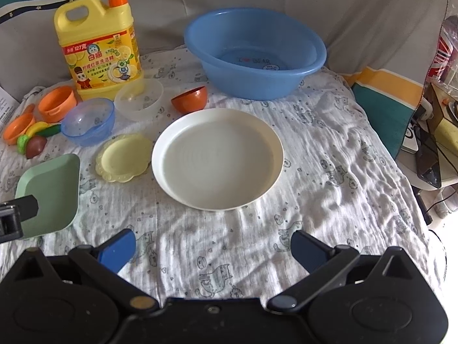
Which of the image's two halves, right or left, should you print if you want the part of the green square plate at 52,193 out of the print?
right
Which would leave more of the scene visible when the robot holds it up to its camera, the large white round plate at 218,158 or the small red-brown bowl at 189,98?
the small red-brown bowl
